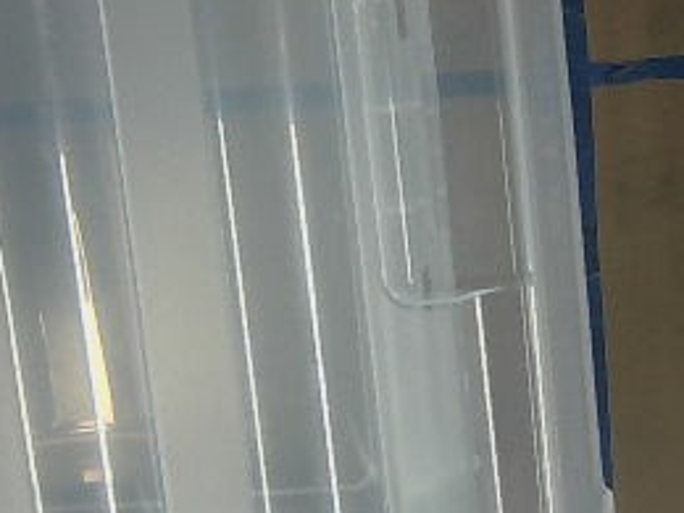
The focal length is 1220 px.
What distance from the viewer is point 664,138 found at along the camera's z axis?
48.8cm

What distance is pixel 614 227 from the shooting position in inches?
19.61

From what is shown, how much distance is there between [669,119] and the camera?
0.486 meters

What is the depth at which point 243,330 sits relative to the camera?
20.90 inches

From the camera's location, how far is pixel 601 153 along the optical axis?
0.493 meters

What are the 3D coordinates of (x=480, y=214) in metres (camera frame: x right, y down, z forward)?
(0.057, -0.017, 0.506)

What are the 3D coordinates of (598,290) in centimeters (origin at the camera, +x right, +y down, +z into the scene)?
(10.6, 1.5, 50.4)

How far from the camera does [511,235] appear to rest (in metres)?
0.506

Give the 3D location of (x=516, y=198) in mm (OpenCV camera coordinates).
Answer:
(72, -24, 503)

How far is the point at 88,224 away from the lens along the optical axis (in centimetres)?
53.3

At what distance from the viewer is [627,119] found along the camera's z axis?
1.603ft

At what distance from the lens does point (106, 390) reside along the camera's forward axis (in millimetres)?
546
